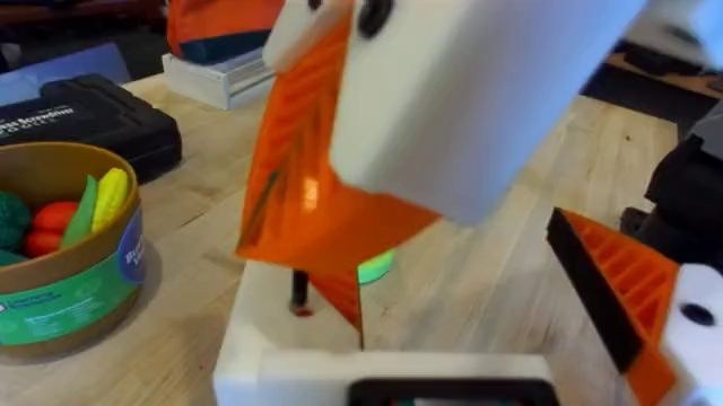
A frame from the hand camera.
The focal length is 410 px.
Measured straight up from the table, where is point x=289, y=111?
0.231m
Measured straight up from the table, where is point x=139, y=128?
0.061m
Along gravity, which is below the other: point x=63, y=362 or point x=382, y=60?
point x=63, y=362
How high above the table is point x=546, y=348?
0.000m
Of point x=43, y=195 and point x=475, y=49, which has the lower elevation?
point x=43, y=195
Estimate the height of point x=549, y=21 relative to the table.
0.270m
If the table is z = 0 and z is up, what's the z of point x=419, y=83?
0.261m
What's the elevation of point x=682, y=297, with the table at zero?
0.220m
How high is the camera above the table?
0.282m
